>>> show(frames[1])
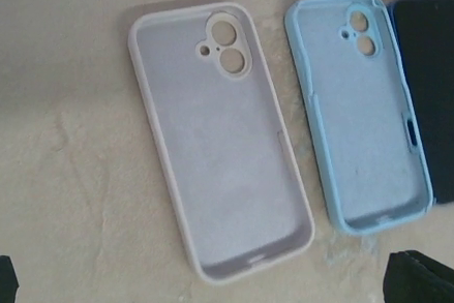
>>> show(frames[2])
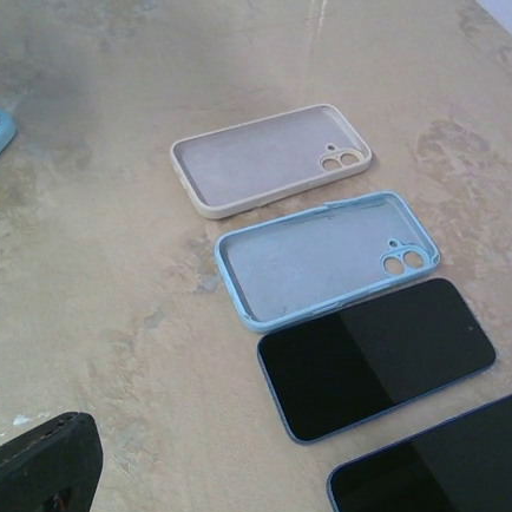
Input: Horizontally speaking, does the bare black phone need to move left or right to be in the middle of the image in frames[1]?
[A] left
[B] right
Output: [A] left
